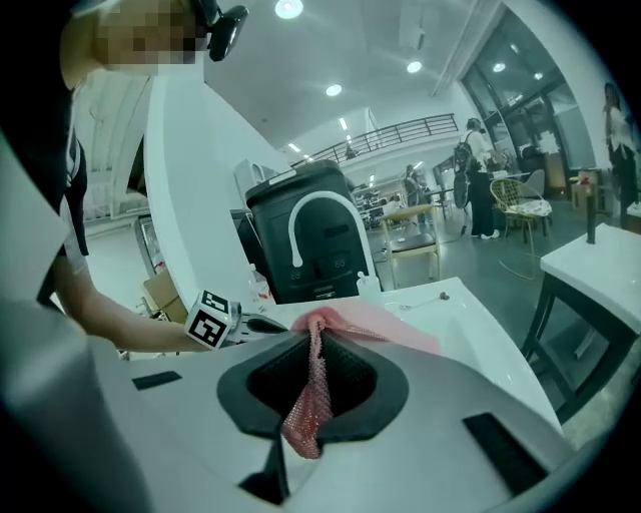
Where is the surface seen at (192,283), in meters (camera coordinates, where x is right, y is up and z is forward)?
(-0.405, -0.096, 0.397)

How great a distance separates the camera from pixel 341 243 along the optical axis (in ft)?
2.363

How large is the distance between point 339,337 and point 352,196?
781mm

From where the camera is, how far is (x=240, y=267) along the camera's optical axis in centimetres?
58.6

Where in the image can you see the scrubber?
(310, 392)

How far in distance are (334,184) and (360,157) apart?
5.641m

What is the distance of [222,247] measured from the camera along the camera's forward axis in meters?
0.531

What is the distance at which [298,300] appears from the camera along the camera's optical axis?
2.535 ft

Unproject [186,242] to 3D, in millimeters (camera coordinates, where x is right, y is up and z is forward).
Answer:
(-440, 34, 408)

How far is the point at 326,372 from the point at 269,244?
72.3 cm

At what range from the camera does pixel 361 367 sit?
2.47 inches

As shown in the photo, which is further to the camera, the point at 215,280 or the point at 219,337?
the point at 215,280

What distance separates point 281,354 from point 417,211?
113.7 centimetres

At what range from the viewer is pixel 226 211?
0.587 m

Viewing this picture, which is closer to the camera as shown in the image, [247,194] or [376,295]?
[376,295]

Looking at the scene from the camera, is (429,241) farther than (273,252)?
Yes

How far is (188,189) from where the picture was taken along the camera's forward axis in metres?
0.437

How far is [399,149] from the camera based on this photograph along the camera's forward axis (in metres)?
4.654
